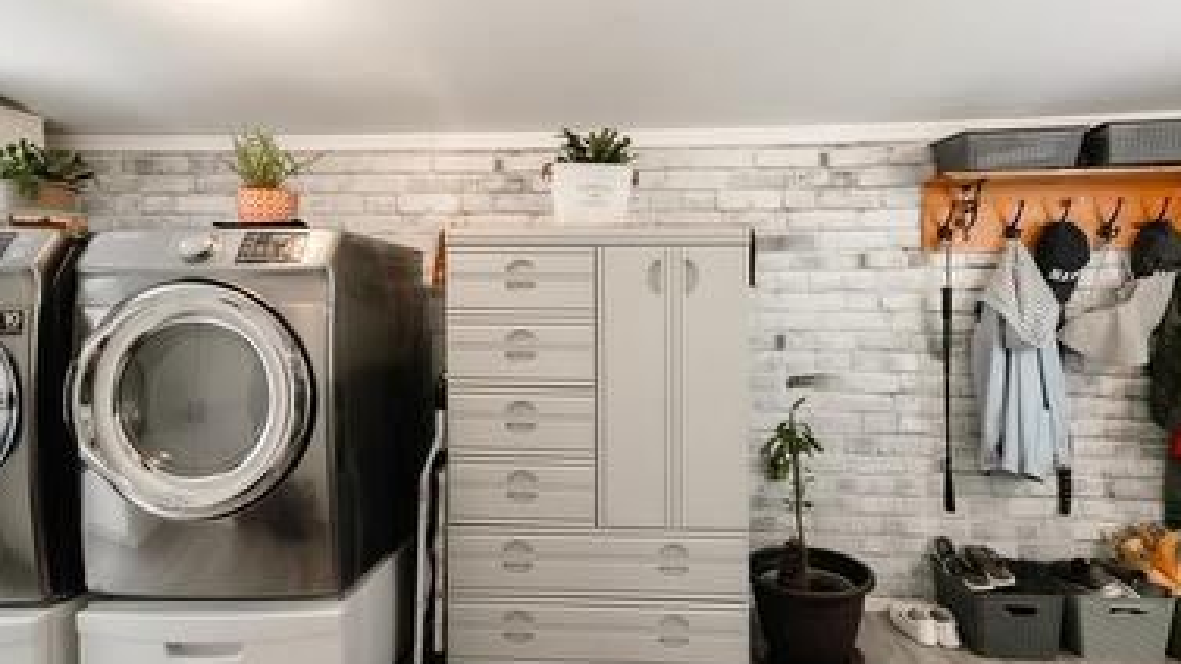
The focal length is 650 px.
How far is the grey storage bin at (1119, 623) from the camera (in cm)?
218.0
